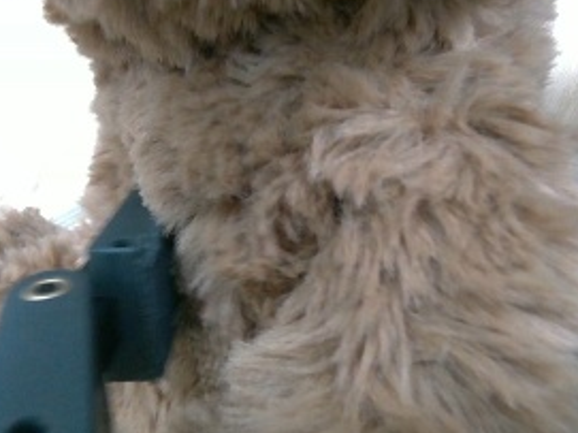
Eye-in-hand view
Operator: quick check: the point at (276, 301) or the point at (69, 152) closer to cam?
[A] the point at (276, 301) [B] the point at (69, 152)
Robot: A
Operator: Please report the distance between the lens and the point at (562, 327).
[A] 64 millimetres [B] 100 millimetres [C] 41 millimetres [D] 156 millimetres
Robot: A
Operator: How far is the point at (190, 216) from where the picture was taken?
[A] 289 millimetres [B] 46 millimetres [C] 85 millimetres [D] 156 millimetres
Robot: C
